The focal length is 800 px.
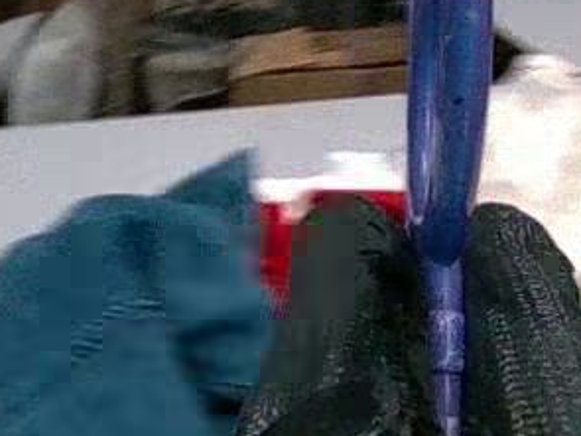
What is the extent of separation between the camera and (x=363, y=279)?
0.076 m

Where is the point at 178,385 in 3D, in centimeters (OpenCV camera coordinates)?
(-3.5, 5.3, 26.2)

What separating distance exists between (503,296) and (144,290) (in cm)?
22.3

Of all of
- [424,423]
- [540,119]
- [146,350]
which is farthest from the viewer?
[540,119]

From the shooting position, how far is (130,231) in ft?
0.991

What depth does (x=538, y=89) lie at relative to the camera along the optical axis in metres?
0.426

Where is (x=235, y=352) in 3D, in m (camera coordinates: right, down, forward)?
(-0.019, 0.048, 0.291)

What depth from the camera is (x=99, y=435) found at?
0.785ft

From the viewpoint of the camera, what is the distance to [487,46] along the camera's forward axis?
0.077 meters

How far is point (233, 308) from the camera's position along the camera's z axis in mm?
298

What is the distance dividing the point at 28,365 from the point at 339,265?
20.2 cm

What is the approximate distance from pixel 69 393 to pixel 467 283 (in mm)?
194

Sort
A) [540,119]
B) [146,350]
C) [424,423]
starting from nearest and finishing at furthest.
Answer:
[424,423] → [146,350] → [540,119]

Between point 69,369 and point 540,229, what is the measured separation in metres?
0.200

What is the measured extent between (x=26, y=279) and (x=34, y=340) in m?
0.032

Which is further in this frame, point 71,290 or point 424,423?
point 71,290

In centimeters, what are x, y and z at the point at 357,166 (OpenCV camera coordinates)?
(4.5, -3.4, 52.3)

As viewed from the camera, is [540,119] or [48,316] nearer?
[48,316]

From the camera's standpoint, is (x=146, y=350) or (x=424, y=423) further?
(x=146, y=350)

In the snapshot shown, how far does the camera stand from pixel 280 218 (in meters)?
0.386

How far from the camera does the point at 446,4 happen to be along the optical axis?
3.03 inches

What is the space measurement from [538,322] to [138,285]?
0.229m

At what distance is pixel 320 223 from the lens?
8.7 cm
